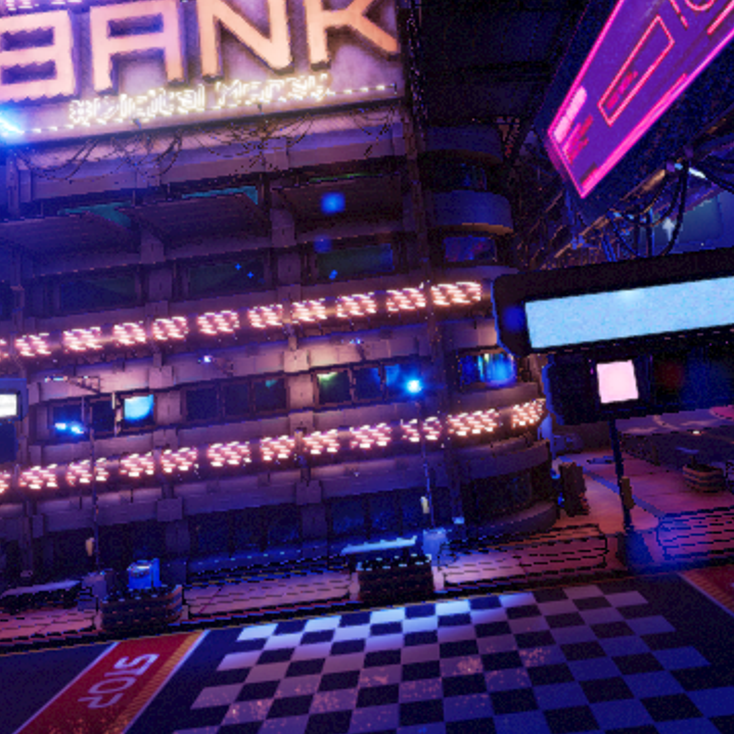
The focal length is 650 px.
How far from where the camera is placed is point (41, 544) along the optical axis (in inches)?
1014

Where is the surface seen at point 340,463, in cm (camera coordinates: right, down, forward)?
(-89, 330, 2464)

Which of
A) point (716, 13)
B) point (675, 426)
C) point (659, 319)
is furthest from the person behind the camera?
point (675, 426)

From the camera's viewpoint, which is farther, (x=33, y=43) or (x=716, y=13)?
(x=33, y=43)

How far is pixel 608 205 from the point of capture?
775 inches

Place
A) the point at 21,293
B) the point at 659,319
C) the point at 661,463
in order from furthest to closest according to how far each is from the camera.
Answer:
the point at 661,463 > the point at 21,293 > the point at 659,319

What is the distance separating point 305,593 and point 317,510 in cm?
367

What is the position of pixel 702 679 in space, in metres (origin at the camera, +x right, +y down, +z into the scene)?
(6.57, 5.97, 13.36)

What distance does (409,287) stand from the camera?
24.3 meters

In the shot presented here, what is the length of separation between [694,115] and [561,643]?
40.2 ft

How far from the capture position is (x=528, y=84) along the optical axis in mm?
20939

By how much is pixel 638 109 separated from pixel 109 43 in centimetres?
1926

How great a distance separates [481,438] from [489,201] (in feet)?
30.1

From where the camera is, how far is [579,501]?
1050 inches

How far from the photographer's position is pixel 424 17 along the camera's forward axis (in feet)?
53.2

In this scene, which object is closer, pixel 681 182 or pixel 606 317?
pixel 606 317

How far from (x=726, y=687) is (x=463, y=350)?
45.0 feet

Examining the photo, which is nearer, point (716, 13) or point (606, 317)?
point (606, 317)

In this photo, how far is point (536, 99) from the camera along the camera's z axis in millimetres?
21768

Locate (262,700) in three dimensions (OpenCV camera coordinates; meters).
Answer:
(-2.18, 7.03, 15.47)

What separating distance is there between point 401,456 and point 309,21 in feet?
53.8

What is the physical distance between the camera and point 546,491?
2653cm

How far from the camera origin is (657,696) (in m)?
13.0
